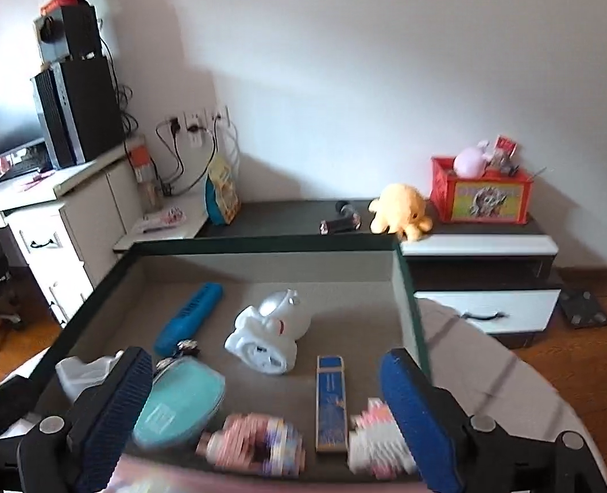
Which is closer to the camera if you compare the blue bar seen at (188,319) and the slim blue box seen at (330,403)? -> slim blue box
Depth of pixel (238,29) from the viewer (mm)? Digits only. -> 1041
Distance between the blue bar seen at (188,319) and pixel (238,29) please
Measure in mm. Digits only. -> 1109
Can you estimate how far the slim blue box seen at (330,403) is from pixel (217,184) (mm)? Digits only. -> 1036
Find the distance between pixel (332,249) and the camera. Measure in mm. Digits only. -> 340
